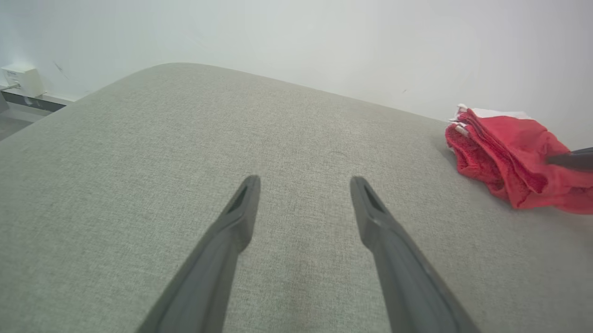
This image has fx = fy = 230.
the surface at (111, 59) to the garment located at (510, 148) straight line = 93.6 cm
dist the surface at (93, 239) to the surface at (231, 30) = 58.6 cm
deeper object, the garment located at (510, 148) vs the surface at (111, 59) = the surface at (111, 59)
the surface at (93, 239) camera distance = 16.0 cm
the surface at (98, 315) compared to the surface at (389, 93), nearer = the surface at (98, 315)
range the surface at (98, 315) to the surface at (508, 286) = 31.9 cm
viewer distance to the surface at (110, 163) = 20.8 cm
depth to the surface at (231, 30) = 56.4 cm
